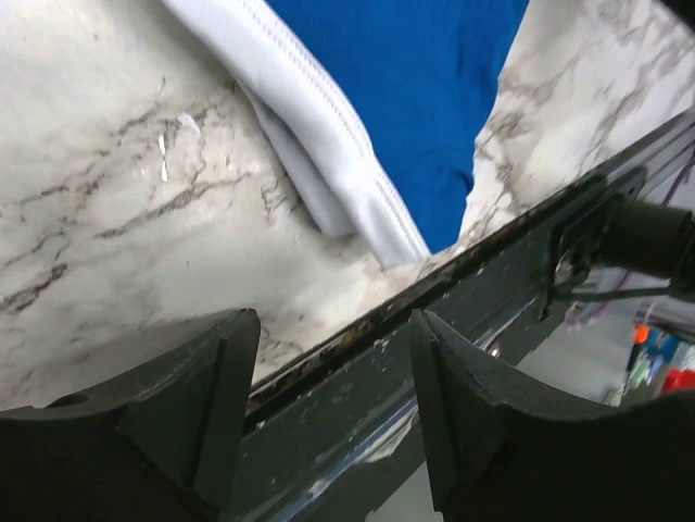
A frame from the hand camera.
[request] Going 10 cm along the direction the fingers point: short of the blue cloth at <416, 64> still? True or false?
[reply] false
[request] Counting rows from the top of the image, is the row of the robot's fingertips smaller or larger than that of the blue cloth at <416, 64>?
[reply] larger
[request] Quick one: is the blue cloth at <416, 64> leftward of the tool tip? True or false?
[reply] false
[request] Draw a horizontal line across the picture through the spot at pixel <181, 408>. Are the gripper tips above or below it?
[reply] above
